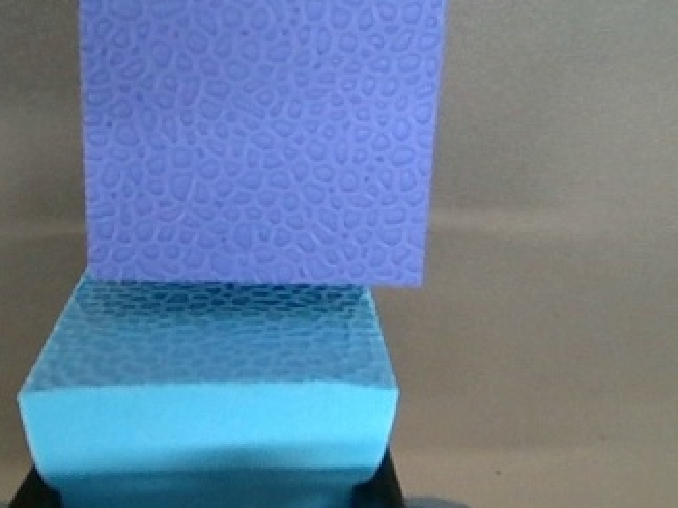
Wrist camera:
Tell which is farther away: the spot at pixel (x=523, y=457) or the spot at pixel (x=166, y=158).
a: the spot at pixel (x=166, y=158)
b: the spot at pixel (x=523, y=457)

b

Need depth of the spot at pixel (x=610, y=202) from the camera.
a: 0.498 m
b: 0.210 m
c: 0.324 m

b

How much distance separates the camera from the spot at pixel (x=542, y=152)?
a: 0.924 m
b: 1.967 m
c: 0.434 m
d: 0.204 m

d

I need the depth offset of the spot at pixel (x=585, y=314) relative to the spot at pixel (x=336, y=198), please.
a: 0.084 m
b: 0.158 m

a

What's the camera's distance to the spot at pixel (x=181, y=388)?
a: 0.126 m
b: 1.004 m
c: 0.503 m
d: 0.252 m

a

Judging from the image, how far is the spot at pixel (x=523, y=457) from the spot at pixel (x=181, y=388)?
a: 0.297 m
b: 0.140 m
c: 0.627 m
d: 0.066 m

b

